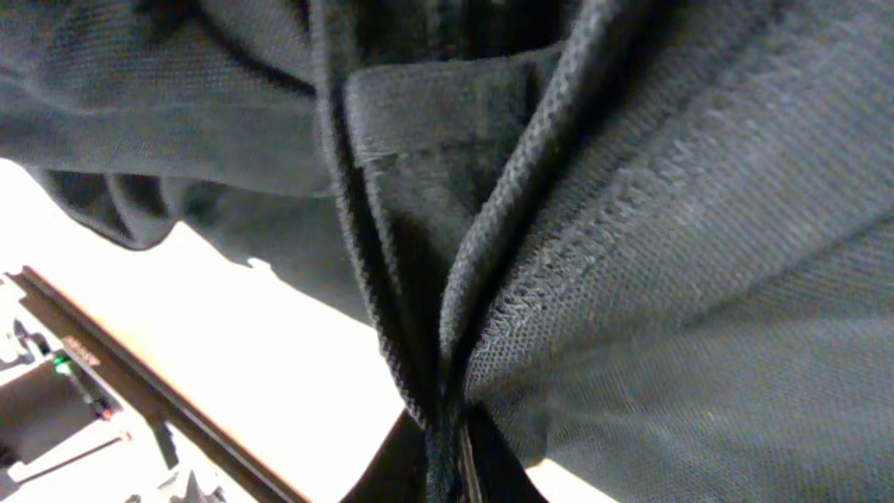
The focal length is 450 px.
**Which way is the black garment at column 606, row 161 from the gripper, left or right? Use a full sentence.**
Relative to the end effector, the black garment at column 606, row 161 falls on the right.

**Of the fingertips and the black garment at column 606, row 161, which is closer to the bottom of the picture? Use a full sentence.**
The fingertips are closer to the bottom edge than the black garment at column 606, row 161.

